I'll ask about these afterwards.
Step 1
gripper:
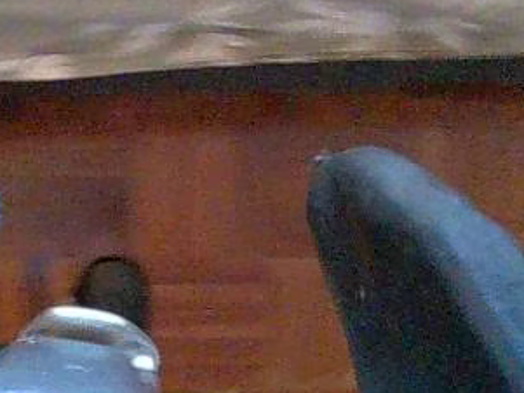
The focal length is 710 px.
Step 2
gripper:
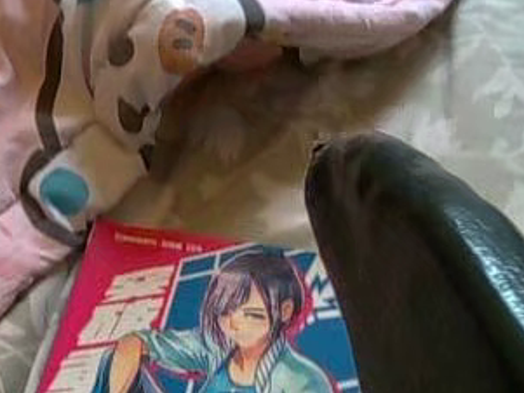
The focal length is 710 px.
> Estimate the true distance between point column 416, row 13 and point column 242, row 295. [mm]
205 mm
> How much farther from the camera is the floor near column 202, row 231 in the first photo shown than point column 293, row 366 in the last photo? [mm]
338 mm
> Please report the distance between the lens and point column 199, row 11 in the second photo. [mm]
335 mm
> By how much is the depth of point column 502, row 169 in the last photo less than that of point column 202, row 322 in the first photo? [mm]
258 mm
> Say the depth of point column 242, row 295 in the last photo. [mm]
339 mm
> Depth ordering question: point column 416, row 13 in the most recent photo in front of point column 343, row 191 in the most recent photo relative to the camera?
no
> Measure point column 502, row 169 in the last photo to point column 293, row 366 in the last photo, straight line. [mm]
169 mm
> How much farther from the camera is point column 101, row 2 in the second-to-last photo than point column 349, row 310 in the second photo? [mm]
215 mm
